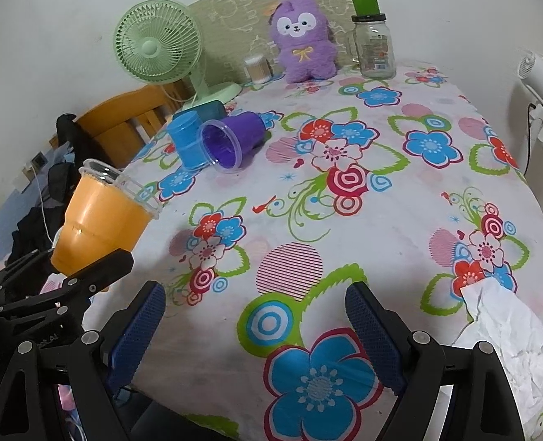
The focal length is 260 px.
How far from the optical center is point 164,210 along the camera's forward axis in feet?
1.119

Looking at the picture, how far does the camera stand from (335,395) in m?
0.139

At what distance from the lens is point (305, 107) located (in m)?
0.427

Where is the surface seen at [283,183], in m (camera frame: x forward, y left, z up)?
(0.299, -0.014, 0.044)

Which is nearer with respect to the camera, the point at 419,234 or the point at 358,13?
the point at 419,234

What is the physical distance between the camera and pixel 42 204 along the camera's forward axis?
2.698ft

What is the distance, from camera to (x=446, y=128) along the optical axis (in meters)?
0.282

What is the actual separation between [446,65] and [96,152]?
130.8 centimetres

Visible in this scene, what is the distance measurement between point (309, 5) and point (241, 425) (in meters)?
0.712

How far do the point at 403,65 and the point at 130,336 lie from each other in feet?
2.236

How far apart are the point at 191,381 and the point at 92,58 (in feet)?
3.417

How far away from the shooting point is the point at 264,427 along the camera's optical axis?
0.134 meters

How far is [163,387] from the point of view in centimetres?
17.0

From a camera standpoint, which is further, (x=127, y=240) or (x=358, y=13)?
(x=358, y=13)

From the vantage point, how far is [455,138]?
26.3cm

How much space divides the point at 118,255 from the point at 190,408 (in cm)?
13.2

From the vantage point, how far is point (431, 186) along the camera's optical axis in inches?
9.01

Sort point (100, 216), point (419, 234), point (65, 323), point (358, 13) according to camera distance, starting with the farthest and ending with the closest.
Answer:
point (358, 13) → point (419, 234) → point (100, 216) → point (65, 323)

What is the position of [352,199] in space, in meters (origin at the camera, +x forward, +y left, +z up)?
(0.252, -0.083, 0.021)

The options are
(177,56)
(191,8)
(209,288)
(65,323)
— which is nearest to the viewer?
(65,323)

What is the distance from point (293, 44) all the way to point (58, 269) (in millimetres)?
581

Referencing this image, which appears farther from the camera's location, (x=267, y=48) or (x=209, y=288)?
(x=267, y=48)

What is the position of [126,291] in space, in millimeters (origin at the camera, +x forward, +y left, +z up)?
(256, 168, -85)
